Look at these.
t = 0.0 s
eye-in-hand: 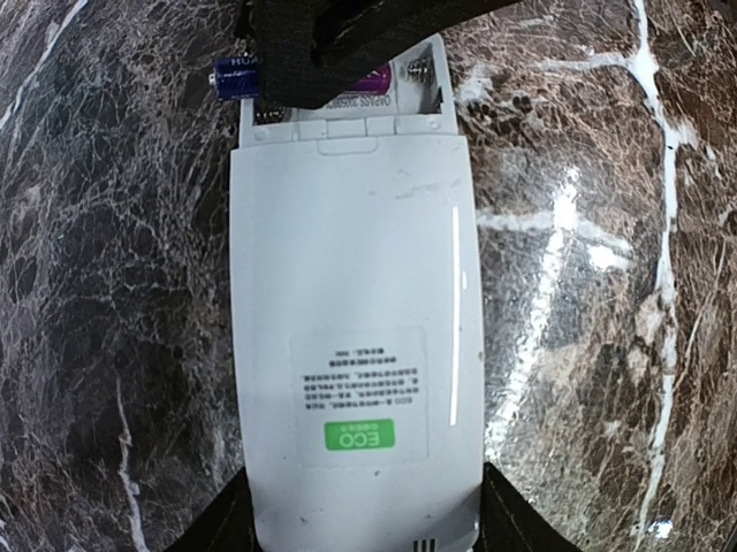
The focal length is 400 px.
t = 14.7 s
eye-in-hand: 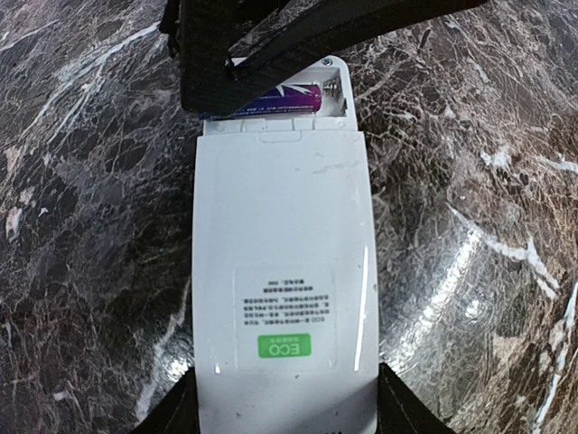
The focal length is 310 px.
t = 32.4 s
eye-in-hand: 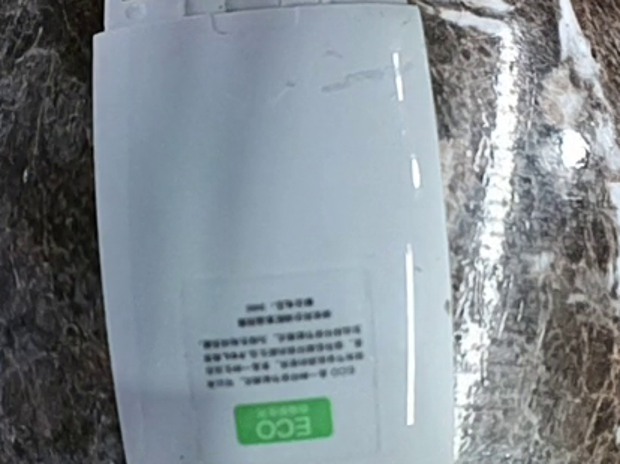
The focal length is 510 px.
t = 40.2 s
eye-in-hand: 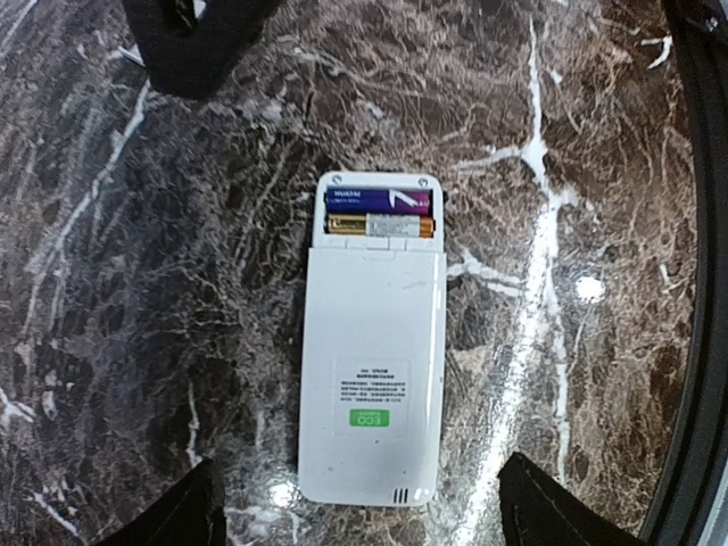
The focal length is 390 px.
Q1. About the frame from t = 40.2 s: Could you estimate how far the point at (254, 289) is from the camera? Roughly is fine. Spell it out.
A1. Seventeen centimetres.

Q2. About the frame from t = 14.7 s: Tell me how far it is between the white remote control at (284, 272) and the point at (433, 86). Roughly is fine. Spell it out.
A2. Ten centimetres.

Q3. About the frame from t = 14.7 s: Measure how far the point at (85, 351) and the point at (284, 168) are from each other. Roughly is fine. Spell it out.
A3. Ten centimetres.

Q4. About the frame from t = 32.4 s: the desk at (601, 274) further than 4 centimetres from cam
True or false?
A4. True.

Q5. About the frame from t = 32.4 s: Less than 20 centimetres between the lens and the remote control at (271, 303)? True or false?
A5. True.

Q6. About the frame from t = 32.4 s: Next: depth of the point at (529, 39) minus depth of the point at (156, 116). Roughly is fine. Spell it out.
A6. Two centimetres.

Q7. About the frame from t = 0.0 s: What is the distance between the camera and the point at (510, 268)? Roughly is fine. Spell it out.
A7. Ten centimetres.

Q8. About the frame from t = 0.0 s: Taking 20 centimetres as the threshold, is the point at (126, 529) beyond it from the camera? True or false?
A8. False.

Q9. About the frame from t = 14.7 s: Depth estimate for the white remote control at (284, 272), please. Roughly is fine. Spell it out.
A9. Nine centimetres.

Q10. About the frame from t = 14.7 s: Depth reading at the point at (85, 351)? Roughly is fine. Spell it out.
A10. Ten centimetres.

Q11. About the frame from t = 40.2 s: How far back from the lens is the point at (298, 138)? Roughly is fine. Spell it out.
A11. Eighteen centimetres.

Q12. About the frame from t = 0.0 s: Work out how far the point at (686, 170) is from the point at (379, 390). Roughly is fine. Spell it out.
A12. Twelve centimetres.

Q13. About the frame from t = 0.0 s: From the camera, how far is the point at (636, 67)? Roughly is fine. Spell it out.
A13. Ten centimetres.

